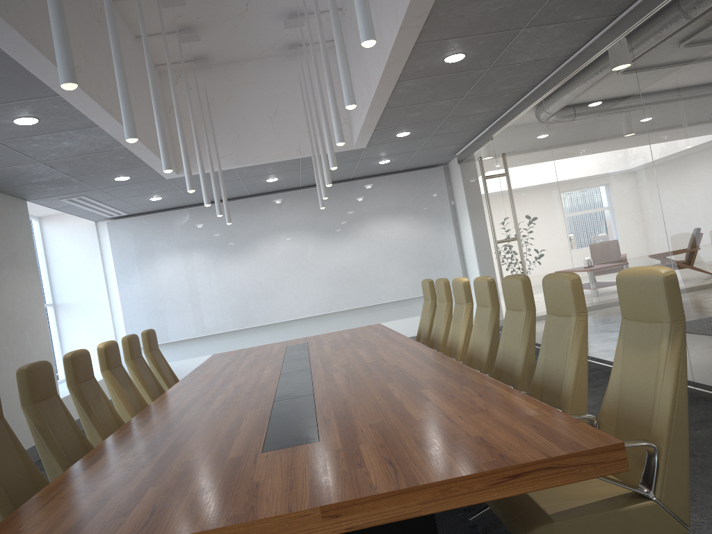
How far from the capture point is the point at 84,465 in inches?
124

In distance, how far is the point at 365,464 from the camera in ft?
7.65

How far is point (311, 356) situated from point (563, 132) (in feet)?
12.8

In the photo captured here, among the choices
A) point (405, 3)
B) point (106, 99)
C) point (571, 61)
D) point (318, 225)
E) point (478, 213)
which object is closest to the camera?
point (405, 3)

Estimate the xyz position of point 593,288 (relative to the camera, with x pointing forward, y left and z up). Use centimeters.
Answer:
(710, -273, -24)

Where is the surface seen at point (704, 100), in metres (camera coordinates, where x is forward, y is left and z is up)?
(4.75, -2.69, 1.28)

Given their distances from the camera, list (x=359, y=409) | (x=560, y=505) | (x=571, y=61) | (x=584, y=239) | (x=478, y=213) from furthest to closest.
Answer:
(x=478, y=213) → (x=584, y=239) → (x=571, y=61) → (x=359, y=409) → (x=560, y=505)

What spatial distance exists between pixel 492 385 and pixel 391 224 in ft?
29.5

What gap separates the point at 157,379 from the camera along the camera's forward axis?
7.17 meters

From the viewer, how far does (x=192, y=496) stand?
2325 millimetres

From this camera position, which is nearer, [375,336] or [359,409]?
[359,409]

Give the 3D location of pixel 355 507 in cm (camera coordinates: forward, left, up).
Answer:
(199, 0, -78)

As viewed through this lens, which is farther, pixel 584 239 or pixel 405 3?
pixel 584 239

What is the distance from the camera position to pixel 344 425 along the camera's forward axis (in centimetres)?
300

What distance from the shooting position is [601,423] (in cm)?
318

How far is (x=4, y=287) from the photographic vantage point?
778 cm

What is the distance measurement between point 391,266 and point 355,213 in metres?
1.25

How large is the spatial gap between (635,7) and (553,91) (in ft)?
6.21

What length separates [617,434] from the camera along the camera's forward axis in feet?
10.1

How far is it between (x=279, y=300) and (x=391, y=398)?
28.5 ft

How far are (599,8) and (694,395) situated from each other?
352 centimetres

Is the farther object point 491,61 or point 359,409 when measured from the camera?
point 491,61

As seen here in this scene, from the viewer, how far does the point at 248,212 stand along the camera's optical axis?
11946 mm
